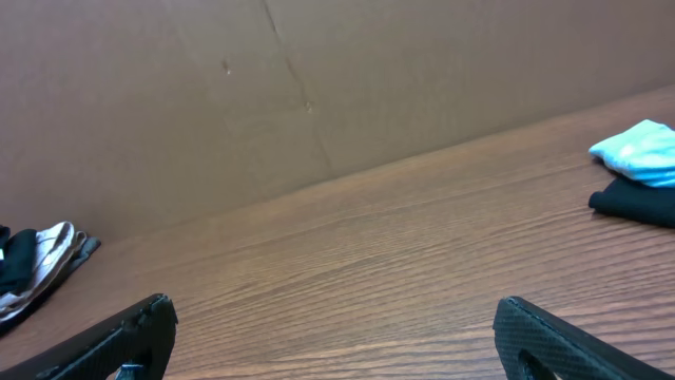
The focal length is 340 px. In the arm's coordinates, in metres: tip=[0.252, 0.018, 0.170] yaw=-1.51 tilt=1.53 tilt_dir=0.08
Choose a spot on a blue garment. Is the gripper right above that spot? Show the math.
Blue garment: pixel (643, 148)
Where the gripper would land: below the picture
Error right in the picture ≈ 0.291 m
Error up in the picture ≈ 0.275 m
Picture right, in the arm's axes = (cos(yaw), sin(yaw)) = (cos(-1.51), sin(-1.51)) = (0.061, -0.998)
Picture up, in the arm's axes = (-sin(yaw), cos(yaw)) = (0.998, 0.061)
Move = error right × picture right + error up × picture up = 0.291 × (0.061, -0.998) + 0.275 × (0.998, 0.061) = (0.292, -0.274) m
Target = tip + move = (0.252, 0.018) + (0.292, -0.274) = (0.544, -0.256) m
Length of the move = √(0.292² + (-0.274)²) = 0.400 m
Lined up (within 0.02 m)? 0.400 ≥ 0.02, so no
